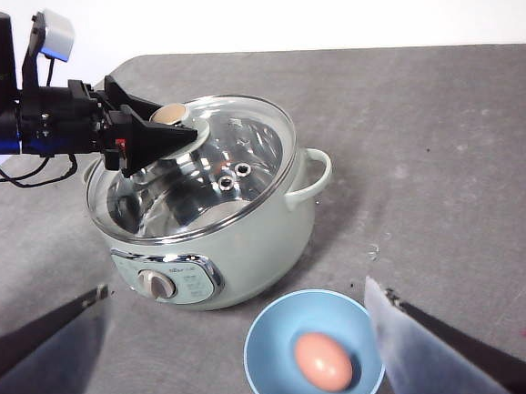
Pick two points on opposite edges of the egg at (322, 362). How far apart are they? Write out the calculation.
Actual size ≈ 4.1 cm
Edges: (307, 378), (339, 345)
Apparent size = sqrt((339 - 307)^2 + (378 - 345)^2) = 46 px
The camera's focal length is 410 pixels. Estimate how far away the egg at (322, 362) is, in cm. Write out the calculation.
Depth = focal length * actual size / apparent size = 410 * 4.1 / 46 = 36.5 cm
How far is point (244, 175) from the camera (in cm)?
53.4
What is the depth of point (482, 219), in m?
0.459
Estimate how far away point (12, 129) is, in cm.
33.8
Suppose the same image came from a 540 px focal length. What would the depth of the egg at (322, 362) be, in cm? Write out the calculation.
Depth = focal length * actual size / apparent size = 540 * 4.1 / 46 = 48.1 cm
